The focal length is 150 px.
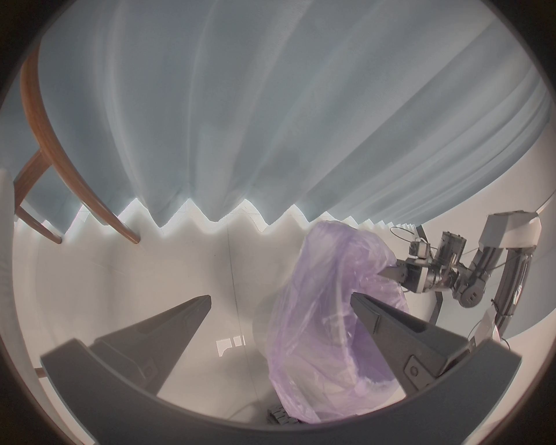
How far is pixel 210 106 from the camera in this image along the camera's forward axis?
196 millimetres

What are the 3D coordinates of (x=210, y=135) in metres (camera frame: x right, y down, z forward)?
(-0.123, -0.158, 0.236)

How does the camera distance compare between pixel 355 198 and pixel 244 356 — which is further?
pixel 355 198

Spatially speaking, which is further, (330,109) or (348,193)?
(348,193)

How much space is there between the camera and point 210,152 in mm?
264

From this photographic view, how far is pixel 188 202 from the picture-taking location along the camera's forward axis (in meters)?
0.499

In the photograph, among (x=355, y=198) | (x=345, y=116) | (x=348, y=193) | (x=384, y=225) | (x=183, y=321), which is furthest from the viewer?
(x=384, y=225)

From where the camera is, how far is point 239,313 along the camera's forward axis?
1.396 feet

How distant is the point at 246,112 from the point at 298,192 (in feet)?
0.891

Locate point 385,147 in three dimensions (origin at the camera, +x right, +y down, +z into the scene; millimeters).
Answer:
(305, -214, 341)

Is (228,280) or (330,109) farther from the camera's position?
(228,280)

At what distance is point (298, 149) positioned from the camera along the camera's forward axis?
342 millimetres

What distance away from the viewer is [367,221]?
96.4cm

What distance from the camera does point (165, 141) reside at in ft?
0.737

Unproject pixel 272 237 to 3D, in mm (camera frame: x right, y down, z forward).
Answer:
(-21, 58, 602)

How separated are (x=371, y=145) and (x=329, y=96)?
0.219 m

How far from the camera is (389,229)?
1.110m

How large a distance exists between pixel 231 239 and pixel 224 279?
0.141 m

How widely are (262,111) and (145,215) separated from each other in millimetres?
502

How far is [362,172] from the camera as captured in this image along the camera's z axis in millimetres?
429

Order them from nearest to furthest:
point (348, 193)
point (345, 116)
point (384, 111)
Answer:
point (384, 111), point (345, 116), point (348, 193)

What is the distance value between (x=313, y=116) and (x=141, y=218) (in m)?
0.589

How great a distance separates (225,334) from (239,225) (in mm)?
375
